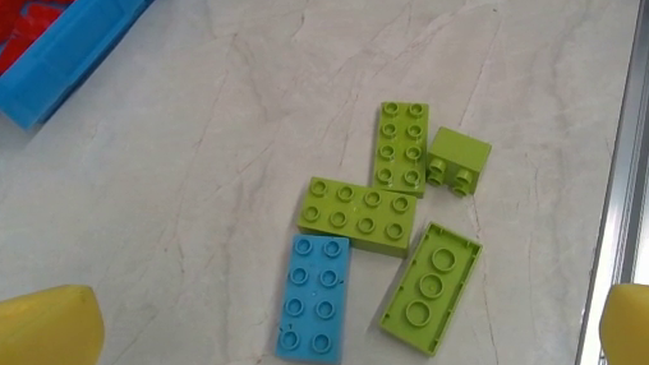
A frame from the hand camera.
In the image, should the blue brick located at <309, 337> move up or down to reach the crosswise green brick located at <458, 156>? Answer: up
Which lateral direction should the end effector move to get clear of the blue brick located at <309, 337>? Answer: right
Does the crosswise green brick located at <458, 156> appear to the left or to the right of the blue brick located at <309, 337> in the frame? Answer: right
Would the gripper's fingertips be short of the crosswise green brick located at <458, 156> after a 26cm push forward? Answer yes or no. Answer: no
